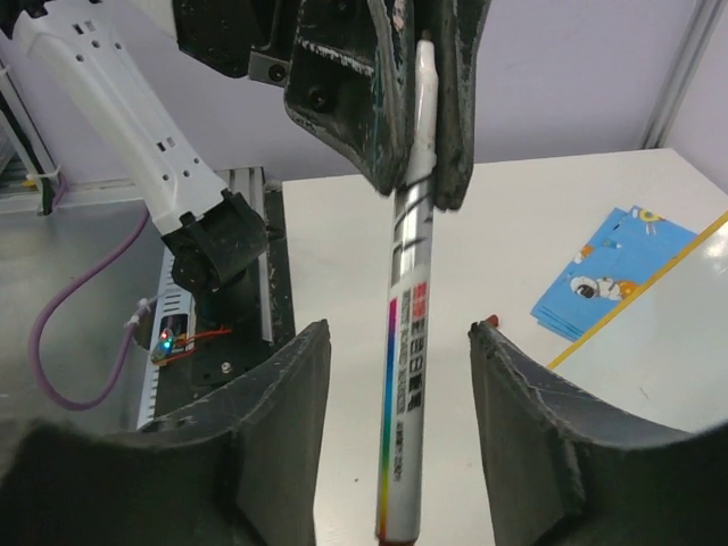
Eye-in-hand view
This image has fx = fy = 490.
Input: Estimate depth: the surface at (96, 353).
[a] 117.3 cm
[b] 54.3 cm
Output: b
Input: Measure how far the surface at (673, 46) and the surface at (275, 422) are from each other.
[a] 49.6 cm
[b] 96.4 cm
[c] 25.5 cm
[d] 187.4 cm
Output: b
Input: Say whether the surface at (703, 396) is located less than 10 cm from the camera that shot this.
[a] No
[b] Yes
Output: a
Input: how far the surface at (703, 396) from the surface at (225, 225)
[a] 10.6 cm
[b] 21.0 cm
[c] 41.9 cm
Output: c
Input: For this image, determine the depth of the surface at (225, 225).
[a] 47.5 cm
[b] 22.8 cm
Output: a
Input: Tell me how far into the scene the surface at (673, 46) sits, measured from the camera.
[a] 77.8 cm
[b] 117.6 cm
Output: a
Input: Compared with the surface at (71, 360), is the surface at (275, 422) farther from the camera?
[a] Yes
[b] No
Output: b
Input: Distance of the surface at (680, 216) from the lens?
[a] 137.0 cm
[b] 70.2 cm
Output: b
